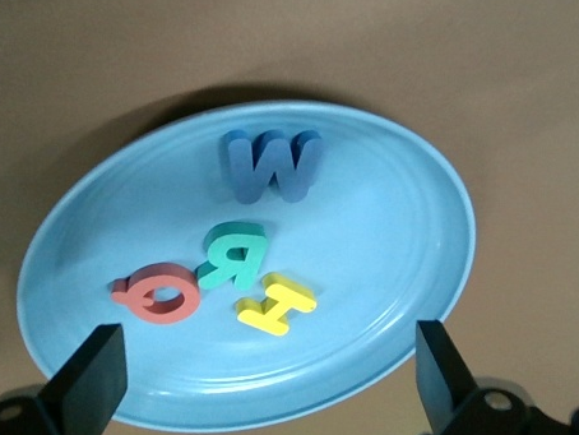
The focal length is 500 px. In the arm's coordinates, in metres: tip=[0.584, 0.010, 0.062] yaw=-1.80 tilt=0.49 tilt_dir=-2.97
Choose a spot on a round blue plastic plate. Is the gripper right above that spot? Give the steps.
Round blue plastic plate: at (380, 235)
Where the gripper would land: (249, 214)
Offset right in the picture ≈ 0.061 m
Offset up in the picture ≈ -0.025 m
Picture right, in the arm's axes = (cos(yaw), sin(yaw)) = (cos(-1.80), sin(-1.80)) = (-0.227, -0.974)
Picture up, in the arm's axes = (-sin(yaw), cos(yaw)) = (0.974, -0.227)
Move = offset right × picture right + offset up × picture up = 0.061 × (-0.227, -0.974) + (-0.025) × (0.974, -0.227) = (-0.038, -0.054) m
Goal = tip + move = (0.584, 0.010) + (-0.038, -0.054) = (0.546, -0.044) m
Length of the move = √((-0.038)² + (-0.054)²) = 0.066 m
Lined up (within 0.02 m)? 0.066 ≥ 0.02, so no
